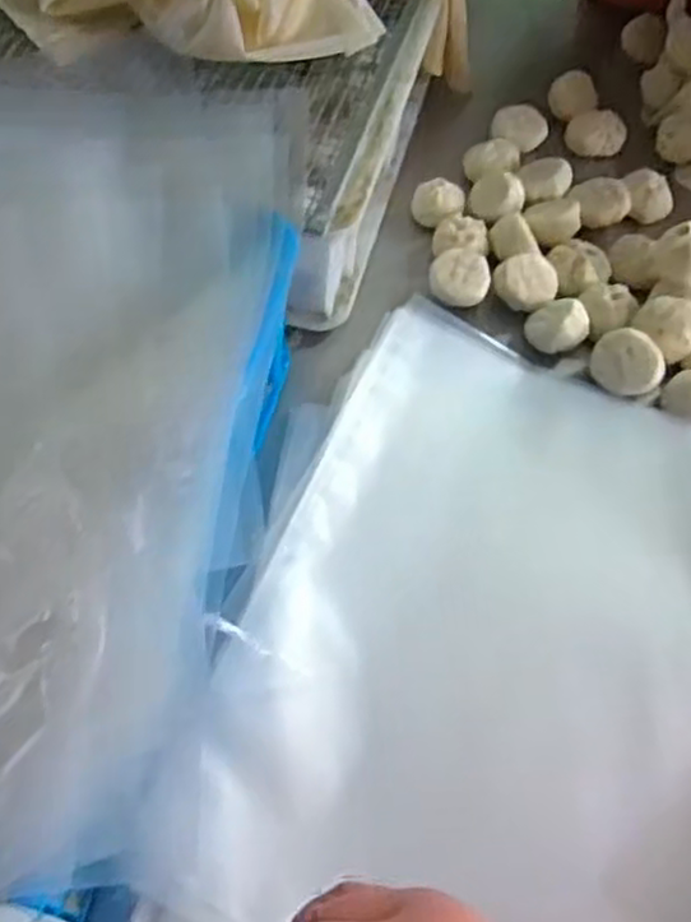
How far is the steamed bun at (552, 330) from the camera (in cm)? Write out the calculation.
Edge pixels: (523, 327), (589, 327)
Actual size: about 5.3 cm
Apparent size = 589 - 523 = 66 px
Focal length: about 860 px
Depth = focal length * actual size / apparent size = 860 * 5.3 / 66 = 69.1 cm
